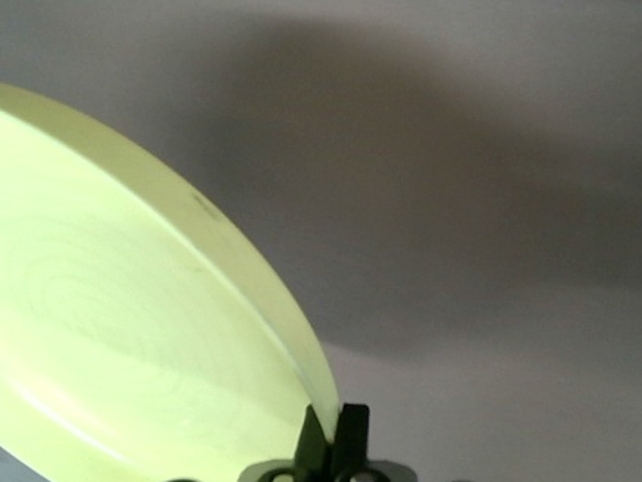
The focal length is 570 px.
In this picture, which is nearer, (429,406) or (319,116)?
(319,116)

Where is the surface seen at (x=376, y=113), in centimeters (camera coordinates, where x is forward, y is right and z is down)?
(24.7, 2.5, -5.6)

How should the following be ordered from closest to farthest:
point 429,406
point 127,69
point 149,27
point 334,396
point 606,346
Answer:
1. point 334,396
2. point 606,346
3. point 149,27
4. point 127,69
5. point 429,406

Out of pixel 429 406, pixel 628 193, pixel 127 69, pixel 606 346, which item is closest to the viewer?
pixel 628 193

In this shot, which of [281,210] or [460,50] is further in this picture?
[281,210]

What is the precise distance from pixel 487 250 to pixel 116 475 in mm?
177

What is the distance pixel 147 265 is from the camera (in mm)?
162

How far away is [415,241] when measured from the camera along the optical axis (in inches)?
10.66

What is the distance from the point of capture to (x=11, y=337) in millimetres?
215

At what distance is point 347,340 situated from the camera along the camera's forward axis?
1.083 ft

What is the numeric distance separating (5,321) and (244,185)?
13.2cm

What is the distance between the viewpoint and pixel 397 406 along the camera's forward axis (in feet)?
1.114

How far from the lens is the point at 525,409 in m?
0.293

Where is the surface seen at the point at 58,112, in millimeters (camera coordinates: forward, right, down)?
(130, -58, -28)

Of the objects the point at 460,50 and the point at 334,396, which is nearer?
the point at 334,396

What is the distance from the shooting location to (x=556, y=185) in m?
0.223

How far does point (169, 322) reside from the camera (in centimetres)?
17.5

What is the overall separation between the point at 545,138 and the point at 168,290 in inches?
5.92

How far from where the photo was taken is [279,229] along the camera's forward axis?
31.1cm

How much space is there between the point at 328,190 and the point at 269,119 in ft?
0.144

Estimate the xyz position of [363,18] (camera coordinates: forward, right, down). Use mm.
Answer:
(227, 17, -90)

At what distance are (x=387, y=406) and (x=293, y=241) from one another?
119 mm

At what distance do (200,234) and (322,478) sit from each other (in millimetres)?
61
